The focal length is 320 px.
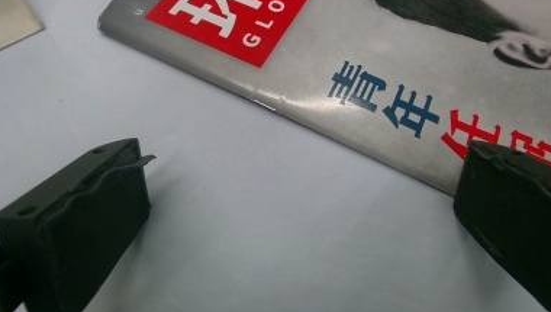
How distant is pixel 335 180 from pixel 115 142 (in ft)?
0.208

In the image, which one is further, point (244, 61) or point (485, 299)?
point (244, 61)

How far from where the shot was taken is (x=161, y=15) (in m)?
0.121

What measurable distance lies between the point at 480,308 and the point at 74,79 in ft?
0.490

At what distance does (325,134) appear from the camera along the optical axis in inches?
4.09

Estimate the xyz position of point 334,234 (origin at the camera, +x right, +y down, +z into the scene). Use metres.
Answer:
(0.017, 0.023, 0.092)

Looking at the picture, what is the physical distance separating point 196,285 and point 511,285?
88 millimetres

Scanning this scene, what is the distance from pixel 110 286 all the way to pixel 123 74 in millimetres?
72

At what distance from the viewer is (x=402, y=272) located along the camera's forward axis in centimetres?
8.8

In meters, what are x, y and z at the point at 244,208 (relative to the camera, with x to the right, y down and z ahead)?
(-0.009, 0.016, 0.096)

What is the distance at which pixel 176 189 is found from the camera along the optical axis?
9.8 cm

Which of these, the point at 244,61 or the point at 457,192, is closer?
the point at 457,192

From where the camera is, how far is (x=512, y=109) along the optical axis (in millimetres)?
107

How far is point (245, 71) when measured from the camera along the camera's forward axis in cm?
11.3

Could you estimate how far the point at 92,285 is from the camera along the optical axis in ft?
0.214

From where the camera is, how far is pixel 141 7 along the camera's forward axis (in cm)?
12.3

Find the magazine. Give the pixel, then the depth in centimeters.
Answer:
[379, 61], 11.5 centimeters
